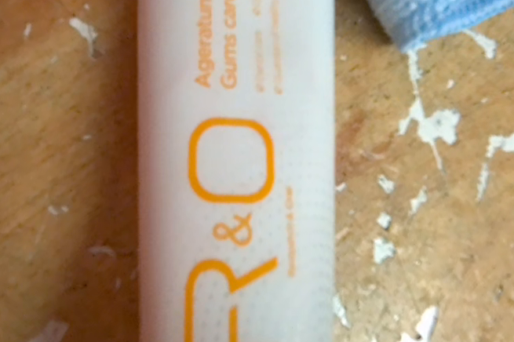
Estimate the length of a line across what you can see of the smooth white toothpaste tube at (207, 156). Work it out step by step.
Physical size ≈ 3.3 cm
Opposite edges: (138, 156), (333, 157)
Apparent size = sqrt((333 - 138)^2 + (157 - 156)^2) = 195 px
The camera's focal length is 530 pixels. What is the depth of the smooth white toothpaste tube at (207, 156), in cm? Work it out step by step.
Distance from the camera = focal length * physical size / apparent size = 530 * 3.3 / 195 = 9.0 cm
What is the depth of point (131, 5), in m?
0.106
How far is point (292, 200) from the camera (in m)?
0.086
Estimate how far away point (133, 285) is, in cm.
9.9
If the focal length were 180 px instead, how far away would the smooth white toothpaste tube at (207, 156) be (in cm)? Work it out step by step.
Distance from the camera = focal length * physical size / apparent size = 180 * 3.3 / 195 = 3.0 cm
